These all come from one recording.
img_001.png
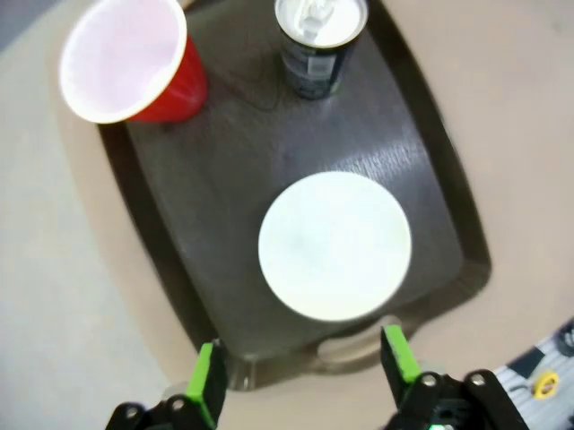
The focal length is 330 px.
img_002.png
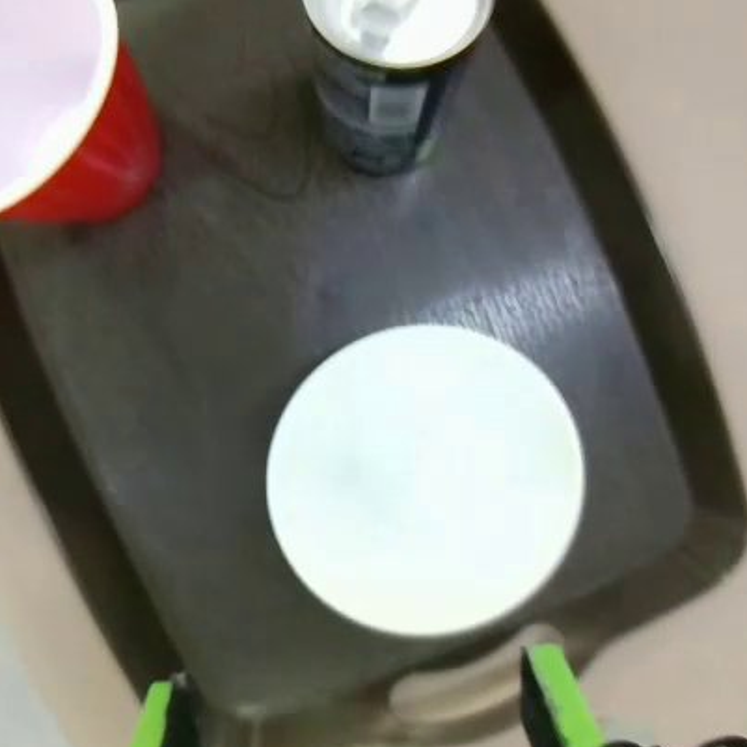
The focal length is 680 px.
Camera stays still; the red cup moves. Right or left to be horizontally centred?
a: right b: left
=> a
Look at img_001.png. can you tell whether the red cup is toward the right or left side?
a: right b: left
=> b
